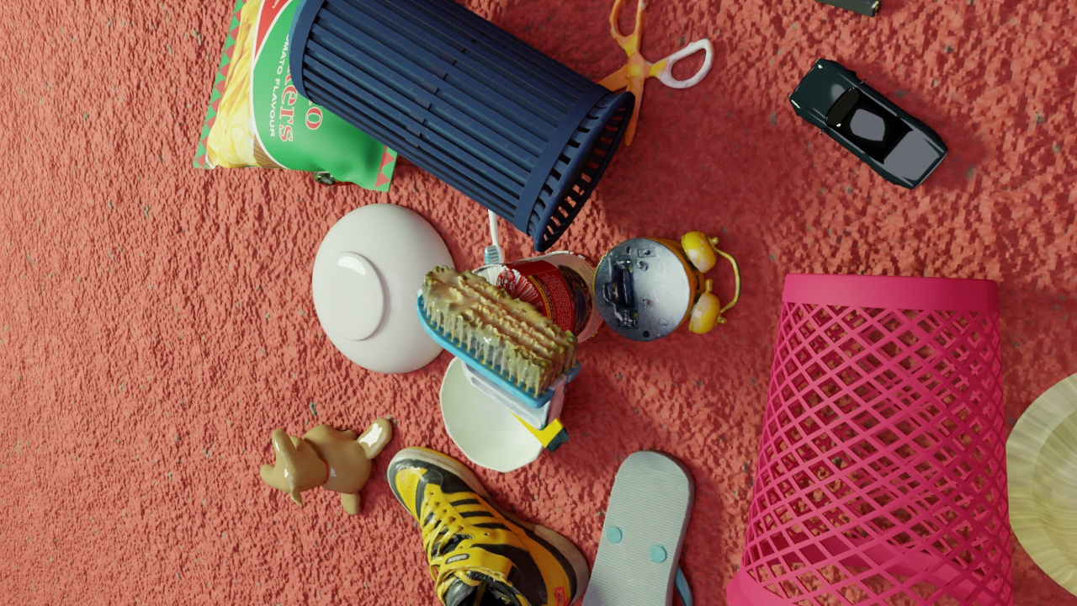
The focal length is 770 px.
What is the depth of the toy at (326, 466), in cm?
82.7
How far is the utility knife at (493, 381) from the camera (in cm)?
67.0
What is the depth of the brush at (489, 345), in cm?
57.7
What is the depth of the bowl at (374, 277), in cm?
77.4
